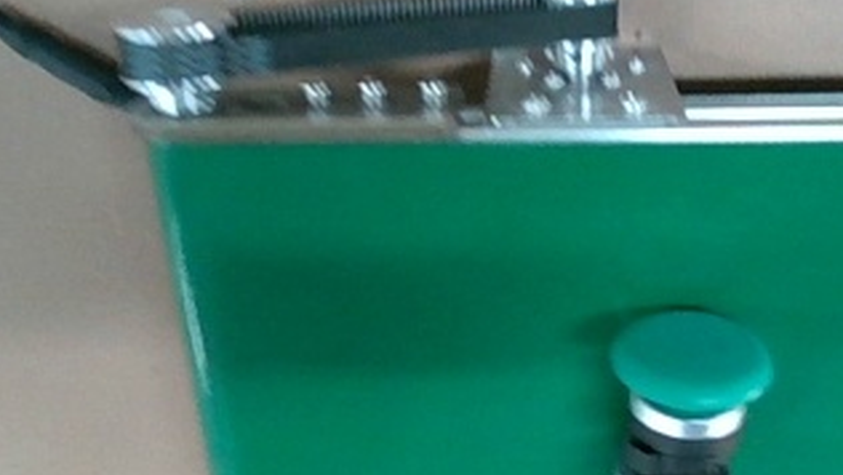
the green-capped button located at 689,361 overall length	1.6 inches.
